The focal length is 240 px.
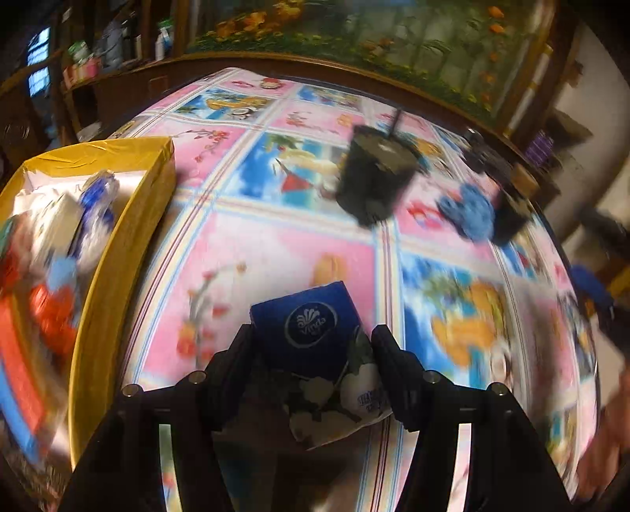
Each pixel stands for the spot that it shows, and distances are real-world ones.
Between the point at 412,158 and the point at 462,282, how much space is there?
0.111 m

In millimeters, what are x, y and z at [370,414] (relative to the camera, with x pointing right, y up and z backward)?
(23, -62, -85)

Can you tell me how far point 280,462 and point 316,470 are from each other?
0.062 ft

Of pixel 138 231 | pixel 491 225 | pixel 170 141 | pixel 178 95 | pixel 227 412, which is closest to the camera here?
pixel 227 412

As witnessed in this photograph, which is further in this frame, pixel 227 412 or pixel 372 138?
pixel 372 138

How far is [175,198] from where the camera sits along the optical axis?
0.561 feet

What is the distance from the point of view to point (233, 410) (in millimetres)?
73

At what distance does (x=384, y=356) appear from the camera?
0.307 feet

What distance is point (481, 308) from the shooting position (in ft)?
0.558

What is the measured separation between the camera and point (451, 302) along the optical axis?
0.167 metres

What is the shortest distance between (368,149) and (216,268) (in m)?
0.132

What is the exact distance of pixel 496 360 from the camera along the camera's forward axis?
14.4 centimetres

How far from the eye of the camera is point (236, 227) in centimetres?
16.7

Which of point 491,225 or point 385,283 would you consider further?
point 491,225

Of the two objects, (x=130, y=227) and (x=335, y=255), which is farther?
(x=335, y=255)

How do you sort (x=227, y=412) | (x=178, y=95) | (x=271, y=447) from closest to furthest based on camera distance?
(x=227, y=412), (x=271, y=447), (x=178, y=95)

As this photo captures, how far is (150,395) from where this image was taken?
0.063 meters

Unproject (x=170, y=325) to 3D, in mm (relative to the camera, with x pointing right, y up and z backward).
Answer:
(-83, -34, -118)

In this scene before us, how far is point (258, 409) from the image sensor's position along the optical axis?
105mm

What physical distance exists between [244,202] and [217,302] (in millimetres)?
87

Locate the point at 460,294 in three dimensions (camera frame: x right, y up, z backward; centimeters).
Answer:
(12.0, -2.4, -17.3)

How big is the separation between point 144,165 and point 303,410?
8.53 inches

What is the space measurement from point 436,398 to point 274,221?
154 millimetres
